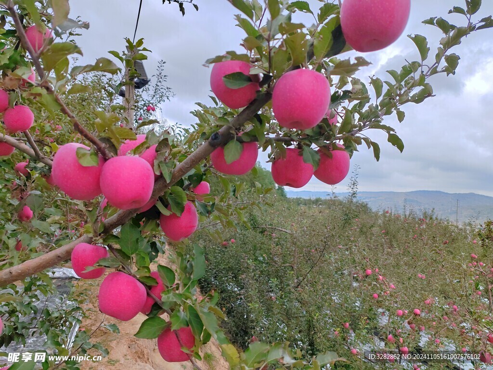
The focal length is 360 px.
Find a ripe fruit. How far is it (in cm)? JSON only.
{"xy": [301, 99], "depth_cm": 47.4}
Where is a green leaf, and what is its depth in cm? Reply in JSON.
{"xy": [349, 66], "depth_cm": 48.7}
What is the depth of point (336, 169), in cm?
66.6
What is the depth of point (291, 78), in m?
0.478
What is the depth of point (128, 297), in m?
0.633
